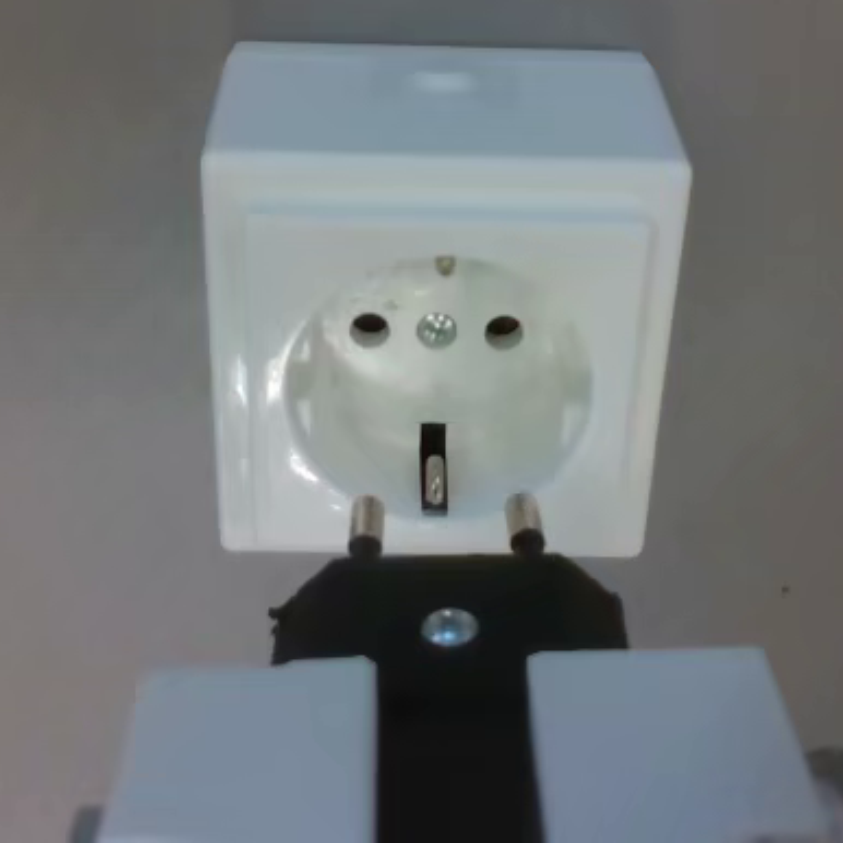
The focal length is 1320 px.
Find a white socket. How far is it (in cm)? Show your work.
Pixel: (446, 226)
Edge pixels: (208, 296), (671, 303)
Apparent size = √((671 - 208)² + (303 - 296)²) = 463 px
Physical size ≈ 5.8 cm
Depth = focal length × physical size / apparent size = 1320 × 5.8 / 463 = 16.5 cm
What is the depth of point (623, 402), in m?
0.17
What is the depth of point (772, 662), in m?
0.26
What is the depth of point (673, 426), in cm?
23.4
